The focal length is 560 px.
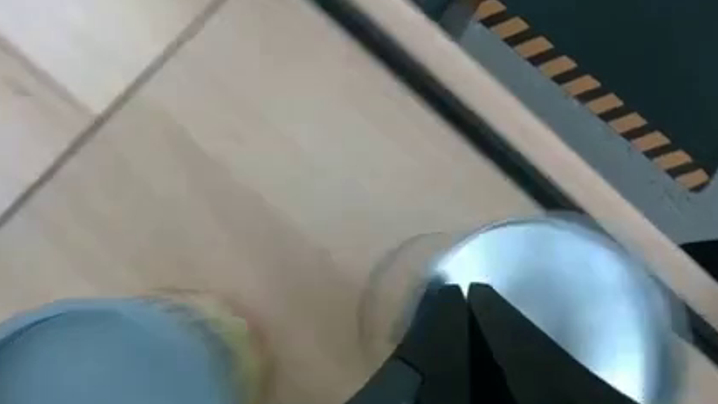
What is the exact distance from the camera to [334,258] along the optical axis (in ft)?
0.680

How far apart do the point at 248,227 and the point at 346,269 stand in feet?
0.127

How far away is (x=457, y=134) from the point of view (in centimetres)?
21.4

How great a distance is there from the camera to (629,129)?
3.474ft

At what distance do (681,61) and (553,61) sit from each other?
0.264 meters

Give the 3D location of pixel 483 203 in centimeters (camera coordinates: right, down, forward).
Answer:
(4.8, 0.1, 21.0)

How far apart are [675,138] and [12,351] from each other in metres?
1.180

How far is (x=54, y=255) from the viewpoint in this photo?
0.206 m

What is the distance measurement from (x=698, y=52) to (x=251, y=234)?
3.837 feet

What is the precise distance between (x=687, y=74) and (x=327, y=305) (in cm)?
113.1

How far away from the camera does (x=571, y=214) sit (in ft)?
0.737

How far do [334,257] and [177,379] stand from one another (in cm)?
9.1

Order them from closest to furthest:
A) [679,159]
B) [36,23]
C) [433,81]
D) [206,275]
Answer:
1. [206,275]
2. [433,81]
3. [36,23]
4. [679,159]

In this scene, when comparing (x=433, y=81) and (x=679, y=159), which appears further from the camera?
(x=679, y=159)

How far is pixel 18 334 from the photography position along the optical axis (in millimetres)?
122

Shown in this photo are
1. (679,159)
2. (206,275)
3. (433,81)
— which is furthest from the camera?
(679,159)

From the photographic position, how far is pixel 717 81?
3.512 ft

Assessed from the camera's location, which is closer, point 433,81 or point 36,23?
point 433,81

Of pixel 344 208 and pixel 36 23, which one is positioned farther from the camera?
pixel 36 23

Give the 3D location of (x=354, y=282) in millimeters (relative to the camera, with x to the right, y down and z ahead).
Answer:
(-1, 30, 207)

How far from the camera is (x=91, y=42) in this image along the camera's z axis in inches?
10.28

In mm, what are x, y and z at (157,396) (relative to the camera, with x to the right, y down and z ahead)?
(-43, 42, 123)

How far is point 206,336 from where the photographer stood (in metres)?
0.136
